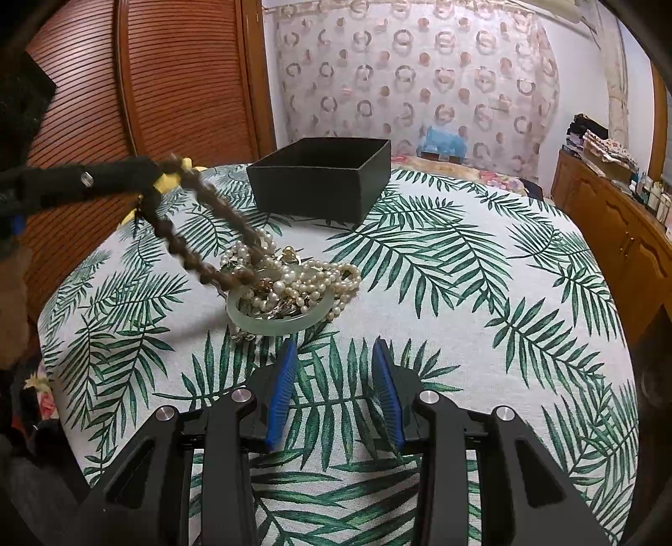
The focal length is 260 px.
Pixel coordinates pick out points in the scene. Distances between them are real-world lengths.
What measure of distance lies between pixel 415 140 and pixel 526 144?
36.30 inches

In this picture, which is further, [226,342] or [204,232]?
[204,232]

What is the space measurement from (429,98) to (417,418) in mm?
2148

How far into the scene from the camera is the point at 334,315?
0.544 feet

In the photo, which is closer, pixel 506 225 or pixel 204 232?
pixel 506 225

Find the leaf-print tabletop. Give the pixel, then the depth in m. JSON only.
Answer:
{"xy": [483, 294], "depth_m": 0.168}

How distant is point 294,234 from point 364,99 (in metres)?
2.040

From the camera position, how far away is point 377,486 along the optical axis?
0.091m

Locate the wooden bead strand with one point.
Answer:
(185, 248)

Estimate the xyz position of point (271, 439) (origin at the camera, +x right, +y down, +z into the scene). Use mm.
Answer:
(-19, 46, 65)

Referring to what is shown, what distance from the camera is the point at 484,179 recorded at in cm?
107.3

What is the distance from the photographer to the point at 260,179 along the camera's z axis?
25.2 centimetres

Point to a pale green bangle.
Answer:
(277, 324)

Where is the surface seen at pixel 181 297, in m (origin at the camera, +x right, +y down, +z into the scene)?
(-0.130, 0.012, 0.193)

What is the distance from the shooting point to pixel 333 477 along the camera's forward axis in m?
0.096

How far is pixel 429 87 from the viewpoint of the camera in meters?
1.439

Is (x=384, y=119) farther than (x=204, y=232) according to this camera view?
Yes

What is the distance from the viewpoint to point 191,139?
892 mm

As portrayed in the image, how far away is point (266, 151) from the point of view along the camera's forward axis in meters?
1.388

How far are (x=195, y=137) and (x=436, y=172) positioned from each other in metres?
1.152
